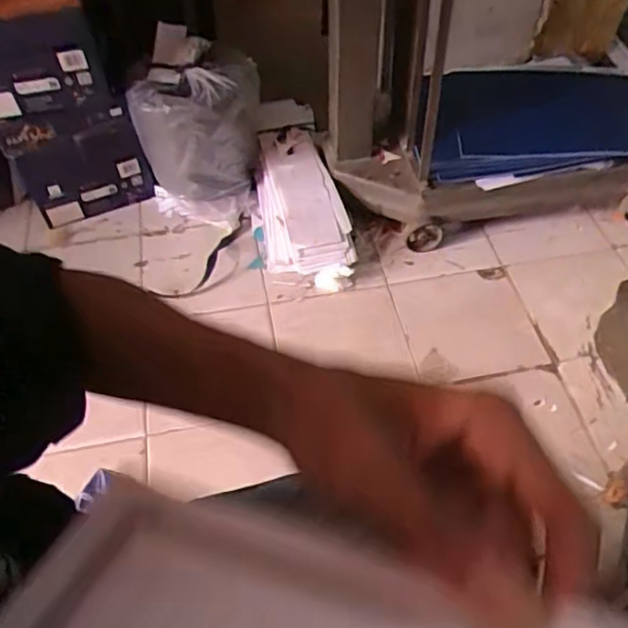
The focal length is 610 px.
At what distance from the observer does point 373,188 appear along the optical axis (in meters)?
1.607

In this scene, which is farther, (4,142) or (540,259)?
(540,259)

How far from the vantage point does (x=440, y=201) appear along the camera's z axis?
1.554m

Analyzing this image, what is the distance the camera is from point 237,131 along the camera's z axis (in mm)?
1663

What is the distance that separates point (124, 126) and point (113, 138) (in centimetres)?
4.5

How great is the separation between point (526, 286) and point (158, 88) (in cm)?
107.5

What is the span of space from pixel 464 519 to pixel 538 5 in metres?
1.864

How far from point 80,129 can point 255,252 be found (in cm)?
52.5

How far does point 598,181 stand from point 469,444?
1.579 meters

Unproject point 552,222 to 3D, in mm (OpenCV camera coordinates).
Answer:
(642, -247, 1652)

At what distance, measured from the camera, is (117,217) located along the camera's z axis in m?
1.709

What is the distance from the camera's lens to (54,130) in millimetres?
1504

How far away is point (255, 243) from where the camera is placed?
1.636 m

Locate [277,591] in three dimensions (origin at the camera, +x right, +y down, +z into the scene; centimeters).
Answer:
(-1.3, 9.7, 21.4)

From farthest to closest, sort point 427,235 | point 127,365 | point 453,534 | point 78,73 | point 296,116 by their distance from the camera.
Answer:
point 296,116 → point 427,235 → point 78,73 → point 127,365 → point 453,534

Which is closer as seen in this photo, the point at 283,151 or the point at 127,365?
the point at 127,365

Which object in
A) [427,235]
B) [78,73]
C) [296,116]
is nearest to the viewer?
[78,73]

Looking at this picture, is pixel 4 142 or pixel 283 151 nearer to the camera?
pixel 4 142

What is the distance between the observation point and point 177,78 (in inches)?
59.41

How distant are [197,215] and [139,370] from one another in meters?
1.372

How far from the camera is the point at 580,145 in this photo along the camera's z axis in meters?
1.504

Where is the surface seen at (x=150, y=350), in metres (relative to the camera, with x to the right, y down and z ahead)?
(-0.091, 0.020, 0.339)

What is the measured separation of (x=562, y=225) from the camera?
1.648 meters
